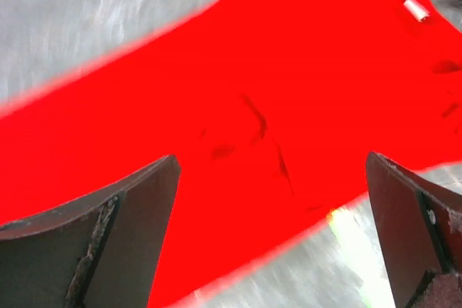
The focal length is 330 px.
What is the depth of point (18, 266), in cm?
5.7
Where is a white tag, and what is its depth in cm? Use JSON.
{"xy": [420, 13], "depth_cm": 33.6}
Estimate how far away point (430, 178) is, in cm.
32.8
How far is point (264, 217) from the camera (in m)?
0.303
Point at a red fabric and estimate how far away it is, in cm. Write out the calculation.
Position in the image: (308, 72)
Edges: (189, 20), (288, 238)
Size in the image = √((288 - 189)² + (238 - 20)²) = 239 px
Physical size ≈ 22.9 cm
Depth = focal length × physical size / size in the image = 330 × 22.9 / 239 = 31.6 cm
